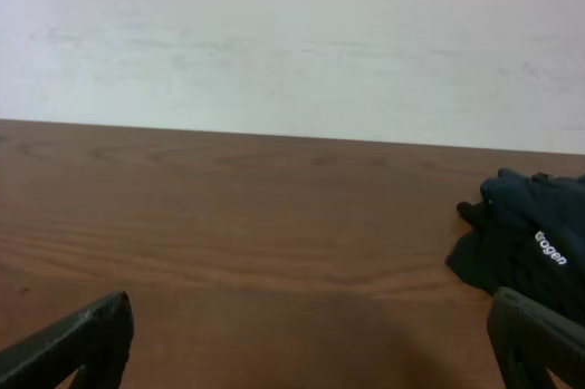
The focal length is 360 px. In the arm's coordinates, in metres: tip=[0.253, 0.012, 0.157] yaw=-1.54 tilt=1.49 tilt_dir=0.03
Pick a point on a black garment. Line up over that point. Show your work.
Black garment: at (564, 243)
Where the gripper would land: below the picture
Error right in the picture ≈ 0.230 m
Error up in the picture ≈ 0.188 m
Picture right, in the arm's axes = (cos(yaw), sin(yaw)) = (cos(-1.54), sin(-1.54)) = (0.031, -1.000)
Picture up, in the arm's axes = (-sin(yaw), cos(yaw)) = (1.000, 0.031)
Move = error right · picture right + error up · picture up = 0.230 · (0.031, -1.000) + 0.188 · (1.000, 0.031) = (0.195, -0.224) m
New position = tip + move = (0.253, 0.012) + (0.195, -0.224) = (0.448, -0.212) m
Length of the move = √(0.195² + (-0.224)²) = 0.297 m
Lined up before the move (within 0.02 m)? 0.297 ≥ 0.02, so no
